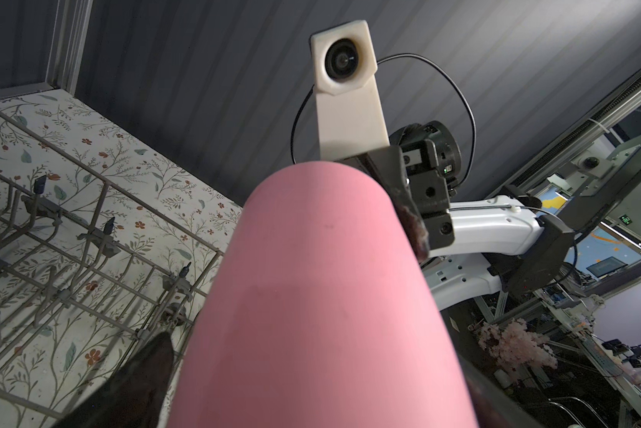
> the dish rack at x=19, y=273 less than 30 inches from the end effector fingertips
Write 1 for yes and 0 for no.
1
